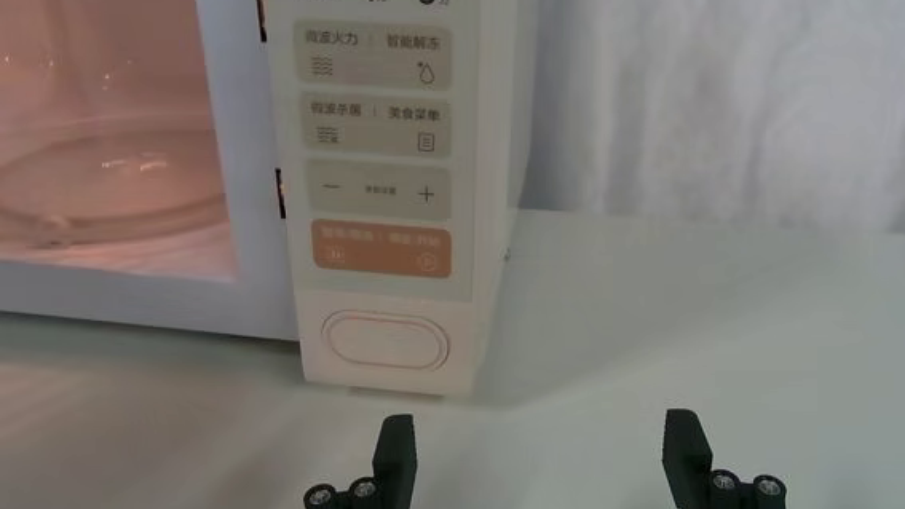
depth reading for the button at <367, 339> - 28 cm
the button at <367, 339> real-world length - 6 cm
